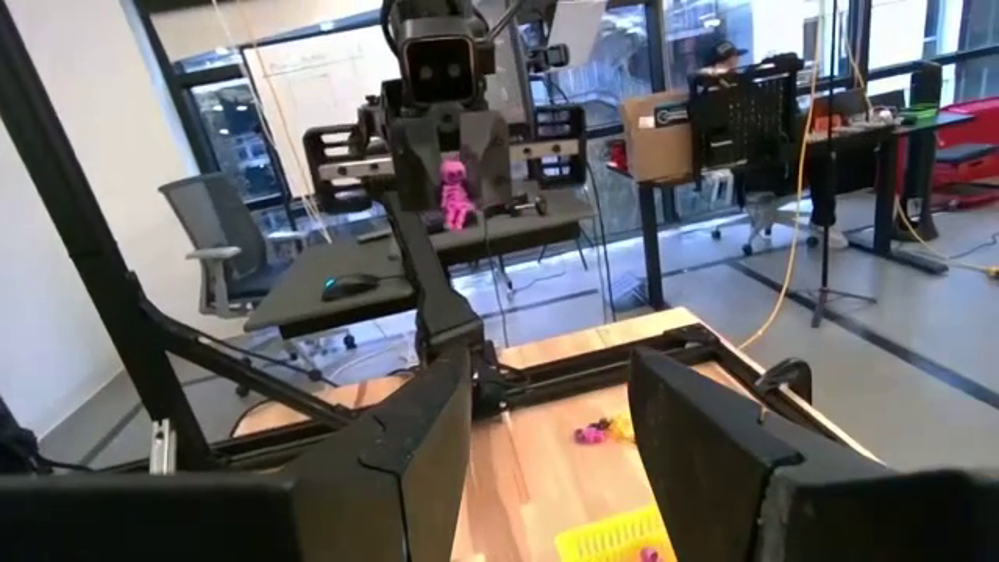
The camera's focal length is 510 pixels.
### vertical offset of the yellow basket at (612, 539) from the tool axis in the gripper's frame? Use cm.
Down by 30.2 centimetres.

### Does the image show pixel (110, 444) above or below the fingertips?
Below.

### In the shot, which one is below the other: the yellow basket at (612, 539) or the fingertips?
The yellow basket at (612, 539).

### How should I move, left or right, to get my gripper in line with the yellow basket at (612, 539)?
Right.

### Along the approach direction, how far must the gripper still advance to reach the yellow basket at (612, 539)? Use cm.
22.7 centimetres.

